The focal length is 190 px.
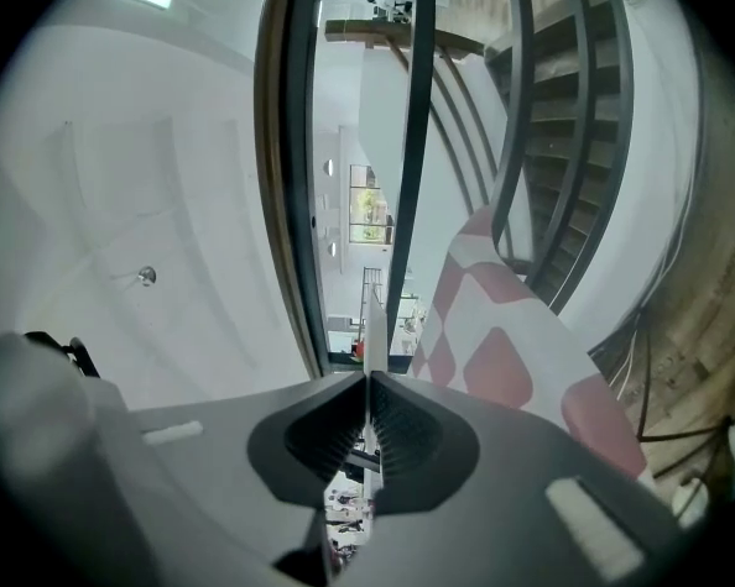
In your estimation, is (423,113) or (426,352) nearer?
(423,113)

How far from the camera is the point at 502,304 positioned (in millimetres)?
141

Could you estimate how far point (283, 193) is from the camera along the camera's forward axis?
27.3 cm

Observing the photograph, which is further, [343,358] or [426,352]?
[343,358]

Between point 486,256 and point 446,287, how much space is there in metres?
0.07

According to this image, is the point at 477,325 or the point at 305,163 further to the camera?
the point at 305,163

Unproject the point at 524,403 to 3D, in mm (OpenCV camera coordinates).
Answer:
(109, 79, 98)

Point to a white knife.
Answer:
(374, 325)

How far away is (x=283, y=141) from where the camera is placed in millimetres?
225

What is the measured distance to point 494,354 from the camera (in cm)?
14.2

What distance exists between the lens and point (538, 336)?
105 mm

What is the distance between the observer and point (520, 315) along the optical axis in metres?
0.12

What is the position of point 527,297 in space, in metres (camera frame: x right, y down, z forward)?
(0.142, 0.005, 0.136)

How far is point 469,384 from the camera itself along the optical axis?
17.5cm

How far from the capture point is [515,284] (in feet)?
0.50

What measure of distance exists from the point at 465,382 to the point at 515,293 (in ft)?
0.36

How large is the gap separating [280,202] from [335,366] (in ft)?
1.71

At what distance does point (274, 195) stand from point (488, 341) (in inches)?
14.06
